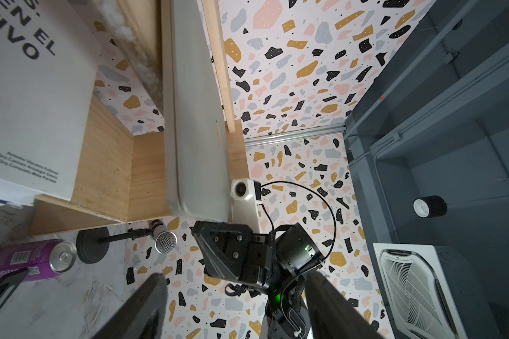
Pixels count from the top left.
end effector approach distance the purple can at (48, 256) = 0.179 metres.
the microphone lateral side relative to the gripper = Left.
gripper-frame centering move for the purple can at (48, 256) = Left 0.329 metres; down 0.188 metres.
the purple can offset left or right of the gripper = Left 0.329 metres.
